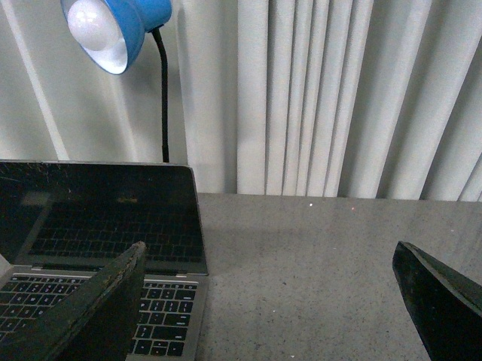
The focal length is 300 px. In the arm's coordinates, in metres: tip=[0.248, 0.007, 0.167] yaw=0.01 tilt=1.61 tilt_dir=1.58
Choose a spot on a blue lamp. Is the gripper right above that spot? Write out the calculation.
Blue lamp: at (117, 26)
Spot straight below the gripper: below the picture
Error right in the picture ≈ -0.151 m
Error up in the picture ≈ 0.316 m
Picture right, in the arm's axes = (cos(yaw), sin(yaw)) = (cos(0.01), sin(0.01)) = (1.000, 0.010)
Picture up, in the arm's axes = (-sin(yaw), cos(yaw)) = (-0.010, 1.000)
Move = error right × picture right + error up × picture up = -0.151 × (1.000, 0.010) + 0.316 × (-0.010, 1.000) = (-0.154, 0.314) m
Target = tip + move = (0.248, 0.007) + (-0.154, 0.314) = (0.094, 0.321) m
Length of the move = √((-0.154)² + 0.314²) = 0.350 m
Lined up (within 0.02 m)? 0.350 ≥ 0.02, so no
